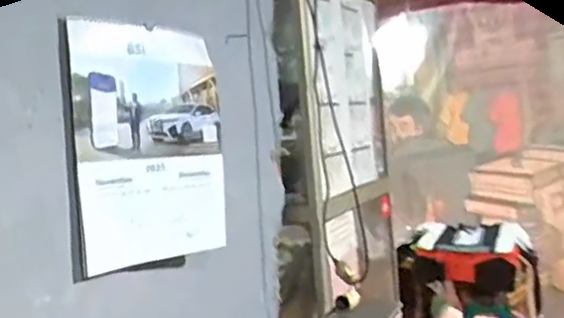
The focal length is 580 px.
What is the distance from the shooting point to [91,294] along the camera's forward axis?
0.95 metres

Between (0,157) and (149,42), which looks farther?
(149,42)

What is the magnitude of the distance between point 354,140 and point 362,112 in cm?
10.2

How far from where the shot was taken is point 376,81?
6.423 feet

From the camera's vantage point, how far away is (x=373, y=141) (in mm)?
1929

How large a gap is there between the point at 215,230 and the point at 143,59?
0.35 meters

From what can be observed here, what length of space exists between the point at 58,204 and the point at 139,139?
0.19 metres

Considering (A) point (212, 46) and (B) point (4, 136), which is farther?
(A) point (212, 46)

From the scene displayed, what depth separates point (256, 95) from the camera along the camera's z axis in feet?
4.81

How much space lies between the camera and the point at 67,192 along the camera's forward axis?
926 mm

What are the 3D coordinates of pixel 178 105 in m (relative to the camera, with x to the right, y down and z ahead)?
(-0.193, -0.099, 1.079)

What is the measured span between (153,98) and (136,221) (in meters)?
0.22

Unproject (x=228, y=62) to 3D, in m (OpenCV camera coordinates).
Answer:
(-0.129, -0.235, 1.405)

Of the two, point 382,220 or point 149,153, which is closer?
point 149,153

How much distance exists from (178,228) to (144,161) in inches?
5.46

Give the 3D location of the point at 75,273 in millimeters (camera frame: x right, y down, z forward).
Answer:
(-331, 184, 930)

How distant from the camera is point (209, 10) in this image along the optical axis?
1.39 metres

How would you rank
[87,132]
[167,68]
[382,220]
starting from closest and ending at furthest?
[87,132] < [167,68] < [382,220]

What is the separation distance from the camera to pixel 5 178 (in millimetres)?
838

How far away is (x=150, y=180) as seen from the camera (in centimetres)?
103.4

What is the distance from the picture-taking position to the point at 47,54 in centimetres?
90.4

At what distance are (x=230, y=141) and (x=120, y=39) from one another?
47.0 centimetres

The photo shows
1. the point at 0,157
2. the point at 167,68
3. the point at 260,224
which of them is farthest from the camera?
the point at 260,224
